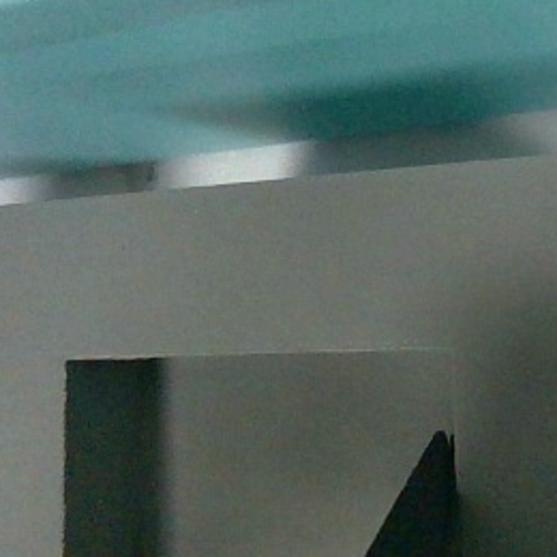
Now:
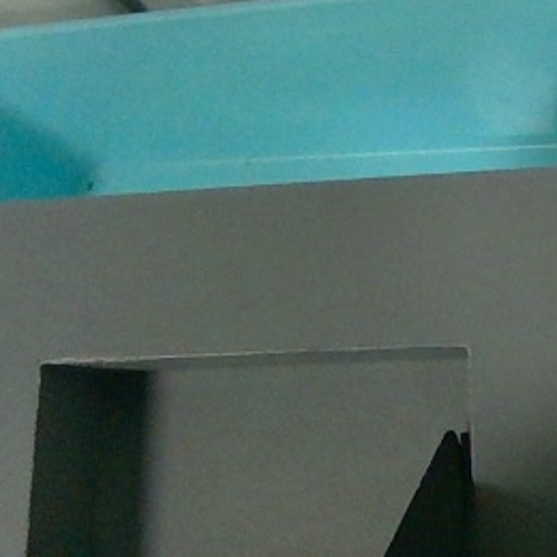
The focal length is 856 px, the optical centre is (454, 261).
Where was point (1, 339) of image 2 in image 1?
moved
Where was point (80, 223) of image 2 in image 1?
moved
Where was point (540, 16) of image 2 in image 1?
out of view
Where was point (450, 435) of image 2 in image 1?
on the gripper
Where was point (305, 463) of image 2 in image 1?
moved
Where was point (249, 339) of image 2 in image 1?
moved
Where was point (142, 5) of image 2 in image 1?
out of view
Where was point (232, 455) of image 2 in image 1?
moved
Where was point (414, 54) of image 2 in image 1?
out of view
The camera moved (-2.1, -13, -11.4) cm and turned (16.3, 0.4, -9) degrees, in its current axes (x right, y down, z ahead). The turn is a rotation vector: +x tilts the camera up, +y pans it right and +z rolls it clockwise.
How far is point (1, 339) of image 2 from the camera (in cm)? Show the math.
Match in image 1: it moved, so can't triangulate
Depth by eye ≈ 9.8 cm
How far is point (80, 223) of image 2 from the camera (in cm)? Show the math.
Match in image 1: it moved, so can't triangulate
Depth by eye ≈ 10.0 cm
